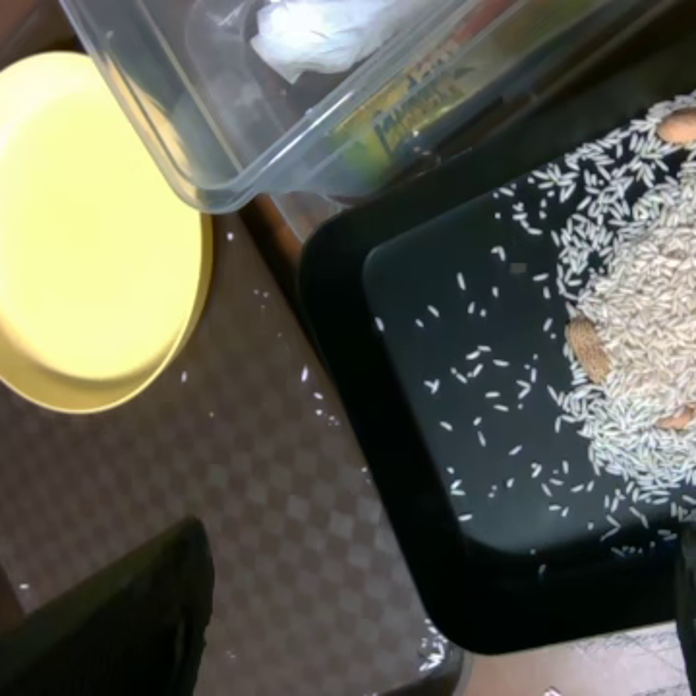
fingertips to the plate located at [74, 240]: 33.1 cm
